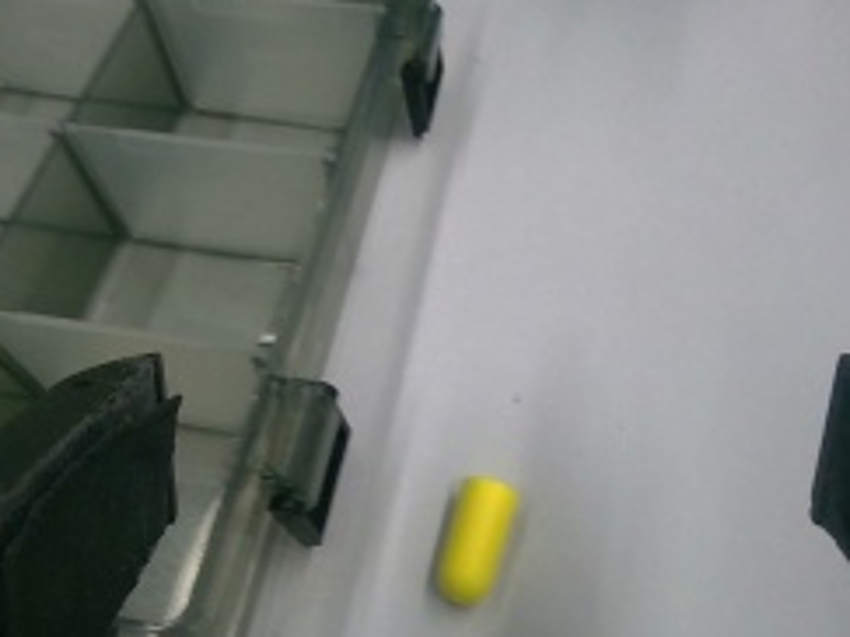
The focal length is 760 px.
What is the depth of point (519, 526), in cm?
16.6
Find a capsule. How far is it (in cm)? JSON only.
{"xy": [477, 540], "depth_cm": 15.4}
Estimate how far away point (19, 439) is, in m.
0.072
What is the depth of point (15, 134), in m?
0.175
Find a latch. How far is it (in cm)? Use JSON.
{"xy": [309, 456], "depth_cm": 14.3}
